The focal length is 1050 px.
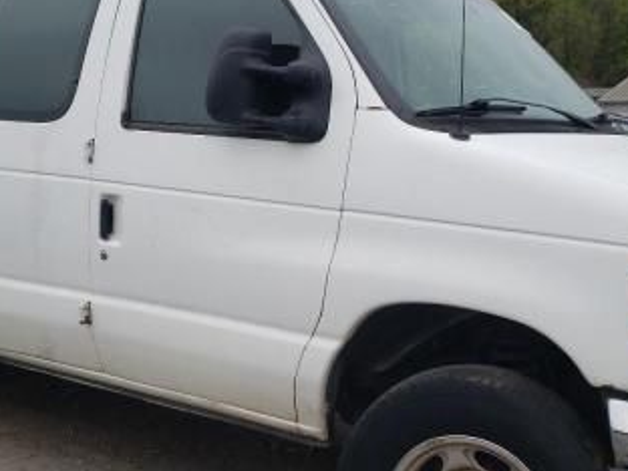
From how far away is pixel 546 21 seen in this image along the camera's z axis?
73.1 metres

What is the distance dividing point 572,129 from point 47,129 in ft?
6.56

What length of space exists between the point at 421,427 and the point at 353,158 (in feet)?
2.84

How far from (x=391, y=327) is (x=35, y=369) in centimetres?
174

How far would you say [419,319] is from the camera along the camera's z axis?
345cm

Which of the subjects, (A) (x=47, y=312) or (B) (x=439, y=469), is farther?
(A) (x=47, y=312)

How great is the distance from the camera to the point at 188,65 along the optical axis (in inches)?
150

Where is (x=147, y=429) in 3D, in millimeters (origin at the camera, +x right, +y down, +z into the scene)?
(-825, 964, 5187)

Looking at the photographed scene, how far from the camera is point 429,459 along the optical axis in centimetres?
328

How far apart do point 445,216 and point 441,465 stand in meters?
0.78

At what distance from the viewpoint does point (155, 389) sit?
3.91 metres

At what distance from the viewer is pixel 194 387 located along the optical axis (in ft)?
12.4

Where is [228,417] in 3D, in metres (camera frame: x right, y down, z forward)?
(-0.31, 0.65, 3.76)

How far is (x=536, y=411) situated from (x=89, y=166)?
6.32 feet

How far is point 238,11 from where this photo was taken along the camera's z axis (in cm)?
372

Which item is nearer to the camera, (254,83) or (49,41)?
(254,83)

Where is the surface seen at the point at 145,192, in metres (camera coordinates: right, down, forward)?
(-0.61, -0.16, 3.81)

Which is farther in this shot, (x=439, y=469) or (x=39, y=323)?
(x=39, y=323)

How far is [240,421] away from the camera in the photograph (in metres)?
3.72

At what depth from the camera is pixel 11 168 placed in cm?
423

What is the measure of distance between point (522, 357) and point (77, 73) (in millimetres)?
2009
